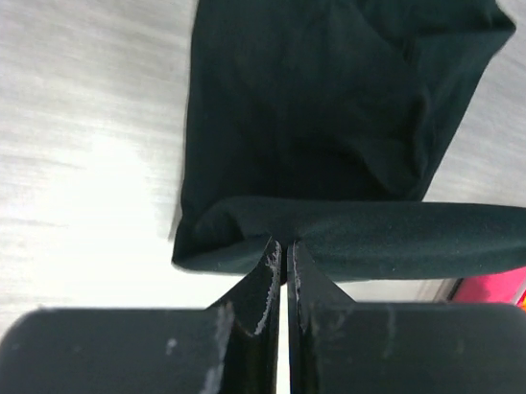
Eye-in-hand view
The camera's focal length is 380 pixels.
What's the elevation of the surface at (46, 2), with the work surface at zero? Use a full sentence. Relative to the work surface, the height of the surface at (46, 2) is 0.000 m.
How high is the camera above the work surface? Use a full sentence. The lens's height over the work surface is 0.279 m.
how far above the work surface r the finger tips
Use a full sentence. The fingertips are 0.162 m off the work surface.
